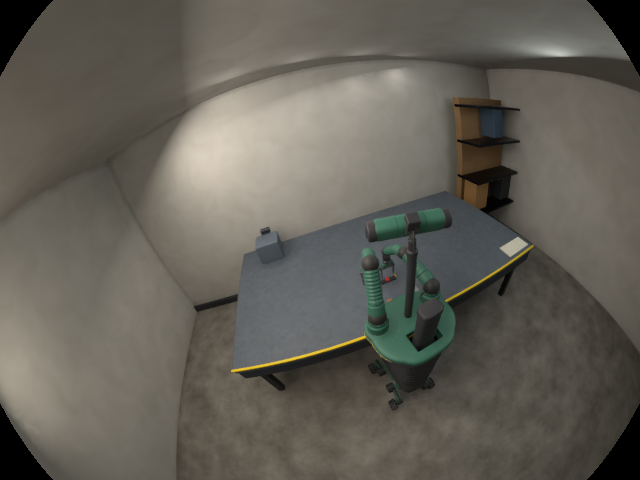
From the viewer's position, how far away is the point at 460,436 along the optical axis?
3.461 feet

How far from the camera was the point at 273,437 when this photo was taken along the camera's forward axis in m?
1.484

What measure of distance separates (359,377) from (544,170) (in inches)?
153.52

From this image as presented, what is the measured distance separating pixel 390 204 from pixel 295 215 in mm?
1385

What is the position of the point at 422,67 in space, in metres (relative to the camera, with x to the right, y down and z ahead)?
(1.387, -2.334, 2.038)

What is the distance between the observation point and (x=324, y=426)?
1.534m

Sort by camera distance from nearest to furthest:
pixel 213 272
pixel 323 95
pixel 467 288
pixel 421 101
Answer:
pixel 467 288 < pixel 323 95 < pixel 421 101 < pixel 213 272

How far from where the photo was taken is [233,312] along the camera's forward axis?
10.213ft

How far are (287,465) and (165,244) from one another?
10.275 ft

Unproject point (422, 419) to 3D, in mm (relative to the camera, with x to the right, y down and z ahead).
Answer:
(942, 1650, 1346)

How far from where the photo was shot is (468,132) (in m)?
2.361

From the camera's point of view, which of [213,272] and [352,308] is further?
[213,272]

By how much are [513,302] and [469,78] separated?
11.038ft

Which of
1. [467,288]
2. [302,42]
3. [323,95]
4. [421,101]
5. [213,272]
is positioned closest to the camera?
[302,42]

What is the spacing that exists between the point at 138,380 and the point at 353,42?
12.751ft

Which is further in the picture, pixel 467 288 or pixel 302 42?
pixel 467 288

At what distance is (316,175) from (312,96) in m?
0.981

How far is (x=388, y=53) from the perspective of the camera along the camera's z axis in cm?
165.1

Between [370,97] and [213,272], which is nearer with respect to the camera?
[370,97]

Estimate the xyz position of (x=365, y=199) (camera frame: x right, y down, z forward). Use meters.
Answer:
(0.628, -0.559, 2.910)

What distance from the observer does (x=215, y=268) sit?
9.737ft

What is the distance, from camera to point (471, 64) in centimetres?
190.3

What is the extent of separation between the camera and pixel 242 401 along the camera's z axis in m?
1.868
